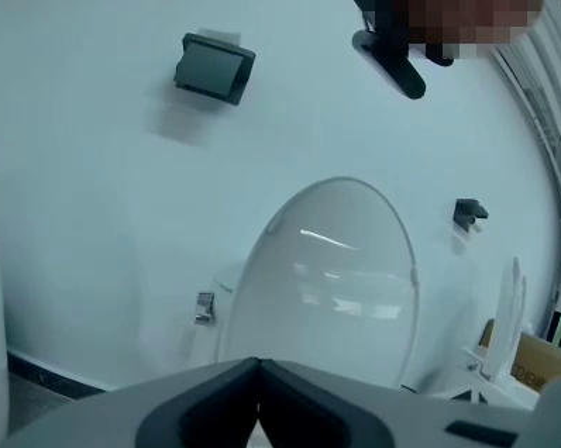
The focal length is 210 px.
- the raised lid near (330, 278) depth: 31 centimetres
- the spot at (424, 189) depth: 77 centimetres
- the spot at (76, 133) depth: 40 centimetres
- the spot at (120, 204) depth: 44 centimetres
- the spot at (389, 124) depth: 70 centimetres
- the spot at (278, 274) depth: 27 centimetres
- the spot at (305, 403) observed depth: 6 centimetres
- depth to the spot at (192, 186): 50 centimetres
